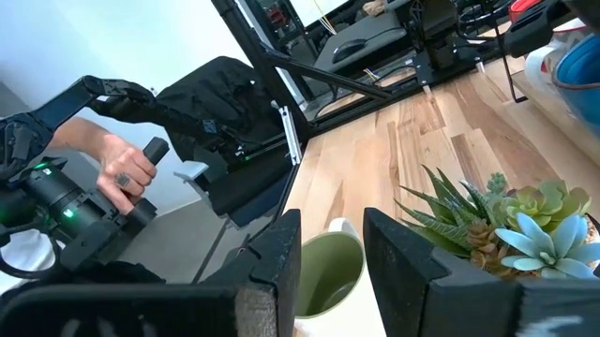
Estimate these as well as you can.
depth reading for the spot at x=472, y=94 - 56 cm
camera depth of the spot at x=176, y=23 - 241 cm
sensor-to-spot at x=476, y=234 distance - 21 cm
depth reading for the spot at x=284, y=243 - 8 cm
the spot at x=272, y=121/the spot at x=39, y=36 farther from lens - the spot at x=39, y=36
